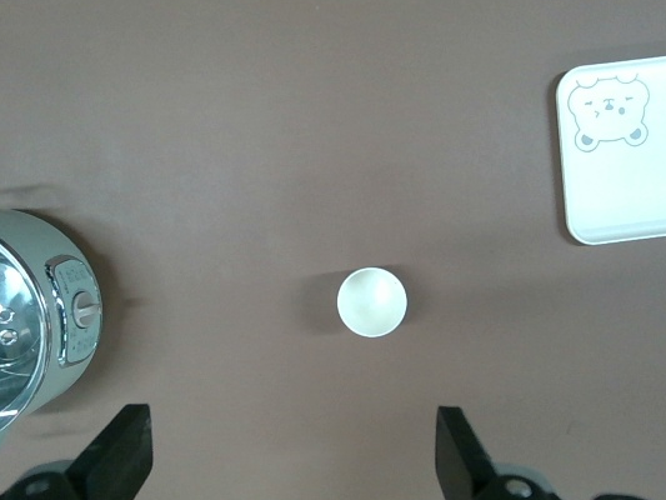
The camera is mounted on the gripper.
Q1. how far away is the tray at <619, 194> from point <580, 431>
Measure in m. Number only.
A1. 0.314

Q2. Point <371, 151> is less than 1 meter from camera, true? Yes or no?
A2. yes

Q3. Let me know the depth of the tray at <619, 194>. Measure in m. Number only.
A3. 0.616

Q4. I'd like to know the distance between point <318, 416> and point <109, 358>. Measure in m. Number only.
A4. 0.281

